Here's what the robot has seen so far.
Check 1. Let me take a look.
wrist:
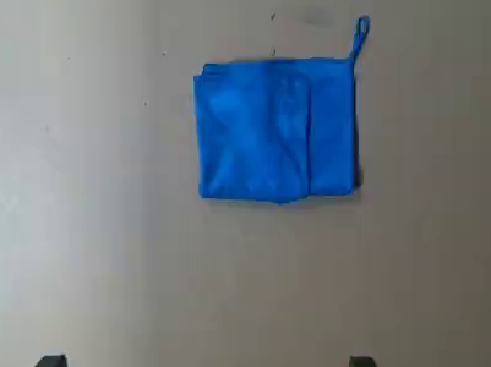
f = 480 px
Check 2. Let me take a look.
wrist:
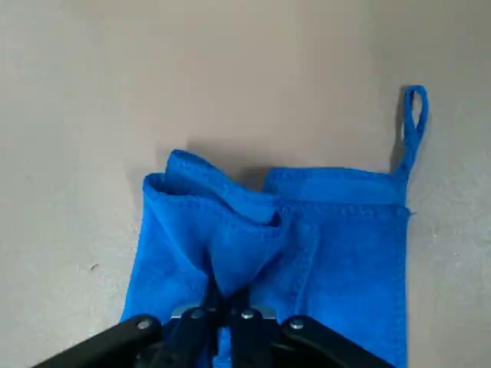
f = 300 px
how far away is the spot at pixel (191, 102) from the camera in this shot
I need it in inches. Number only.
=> 6.4
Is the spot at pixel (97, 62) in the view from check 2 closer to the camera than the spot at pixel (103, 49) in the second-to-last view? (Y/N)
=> Y.
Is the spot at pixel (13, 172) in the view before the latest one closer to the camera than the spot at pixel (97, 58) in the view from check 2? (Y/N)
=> N.
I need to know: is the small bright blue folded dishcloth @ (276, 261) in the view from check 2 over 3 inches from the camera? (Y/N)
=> Y.
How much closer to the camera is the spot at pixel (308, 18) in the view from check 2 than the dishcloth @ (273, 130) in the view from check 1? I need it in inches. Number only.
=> 13.9
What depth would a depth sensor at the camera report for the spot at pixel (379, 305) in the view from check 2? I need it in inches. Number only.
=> 6.1
